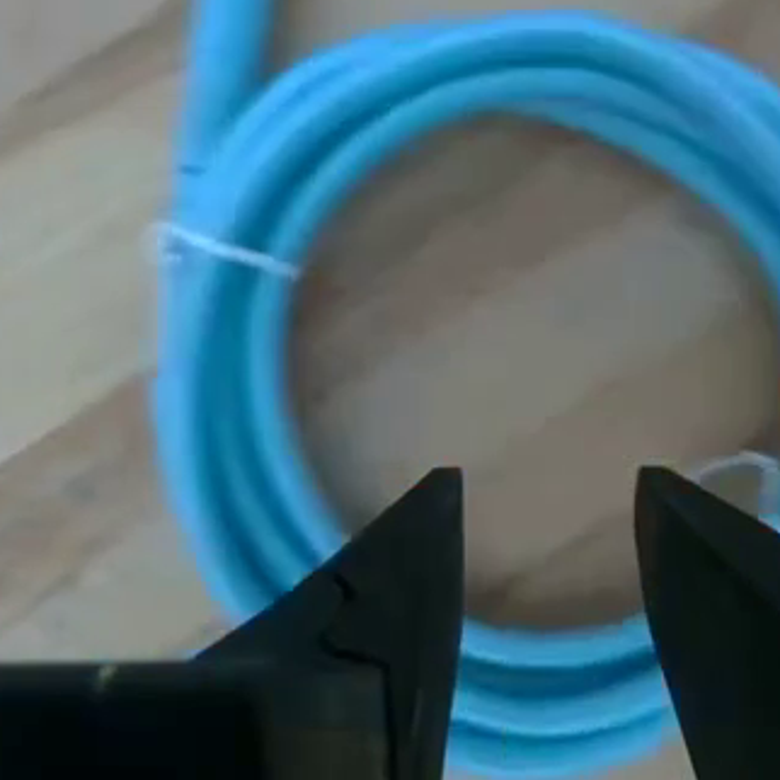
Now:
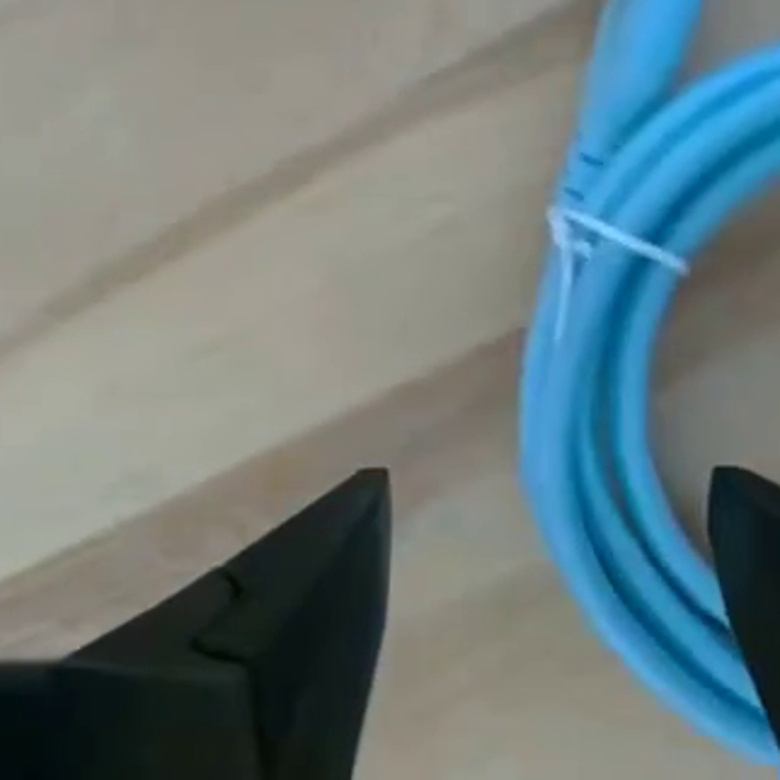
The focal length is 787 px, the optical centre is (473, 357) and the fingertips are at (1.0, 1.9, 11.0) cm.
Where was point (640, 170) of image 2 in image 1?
[230, 176]
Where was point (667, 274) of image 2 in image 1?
[276, 281]
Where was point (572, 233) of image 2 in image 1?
[168, 247]
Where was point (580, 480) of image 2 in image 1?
[230, 511]
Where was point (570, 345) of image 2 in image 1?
[186, 365]
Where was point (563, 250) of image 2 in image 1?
[162, 266]
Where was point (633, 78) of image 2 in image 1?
[212, 82]
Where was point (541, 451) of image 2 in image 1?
[179, 485]
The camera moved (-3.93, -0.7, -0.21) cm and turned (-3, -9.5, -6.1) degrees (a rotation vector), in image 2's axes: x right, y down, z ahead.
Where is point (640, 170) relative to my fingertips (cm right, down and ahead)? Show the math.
Match in image 1: (230, 176)
Lens distortion: small
Without the rotation = (230, 176) rotated by (3, 9.5, 6.1) degrees = (387, 121)
Parallax in x = 387 - 640 = -253 px
Pixels from centre = 387 - 473 = -86 px
Depth = (focal length * move right - pixels from centre * move ahead) / parallax = (787 * (-3.93) - (-86) * (-0.21)) / (-253) = (-3092.91 - 18.06) / (-253) = -3110.97 / (-253) = 12.3 cm
Right of the camera = (x - centre x) * depth / focal length = (640 - 473) * 12.3 / 787 = 2.6 cm
Down from the camera = (y - centre y) * depth / focal length = (170 - 357) * 12.3 / 787 = -2.9 cm
Offset = (right, down, depth) - fingertips = (2.6, -2.9, 12.3) - (1.0, 1.9, 11.0) = (1.6, -4.8, 1.3) cm
Would the fingertips close on that exact spot? no
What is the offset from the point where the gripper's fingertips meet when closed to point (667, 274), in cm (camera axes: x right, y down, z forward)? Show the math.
Match in image 1: (276, 281)
Lens distortion: small
Without the rotation = (276, 281) rotated by (3, 9.5, 6.1) degrees = (420, 228)
Parallax in x = 420 - 667 = -247 px
Pixels from centre = 420 - 473 = -53 px
Depth = (focal length * move right - pixels from centre * move ahead) / parallax = (787 * (-3.93) - (-53) * (-0.21)) / (-247) = (-3092.91 - 11.13) / (-247) = -3104.04 / (-247) = 12.6 cm
Right of the camera = (x - centre x) * depth / focal length = (667 - 473) * 12.6 / 787 = 3.1 cm
Down from the camera = (y - centre y) * depth / focal length = (274 - 357) * 12.6 / 787 = -1.3 cm
Offset = (right, down, depth) - fingertips = (3.1, -1.3, 12.6) - (1.0, 1.9, 11.0) = (2.1, -3.2, 1.6) cm
Would the fingertips close on that exact spot? no
